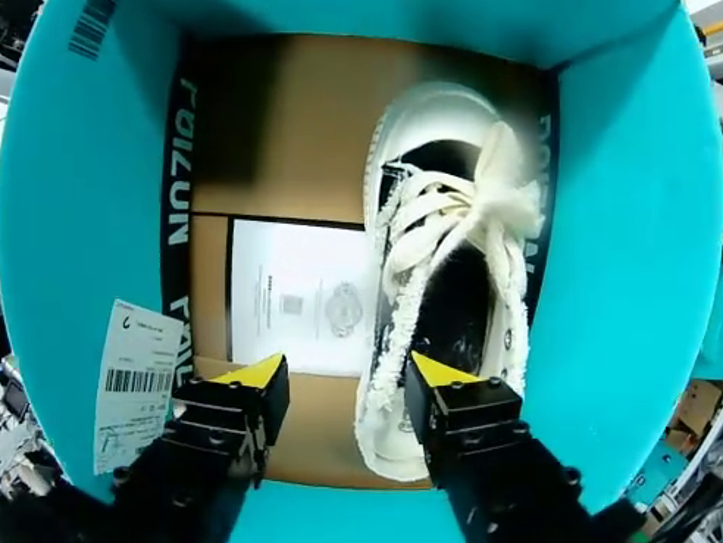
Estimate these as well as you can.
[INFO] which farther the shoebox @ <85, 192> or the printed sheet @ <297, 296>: The printed sheet
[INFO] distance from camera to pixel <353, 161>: 7.7 inches
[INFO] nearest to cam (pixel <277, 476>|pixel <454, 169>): Pixel <454, 169>
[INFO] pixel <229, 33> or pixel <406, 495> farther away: Pixel <406, 495>
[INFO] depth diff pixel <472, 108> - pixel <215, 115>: -1.8 inches
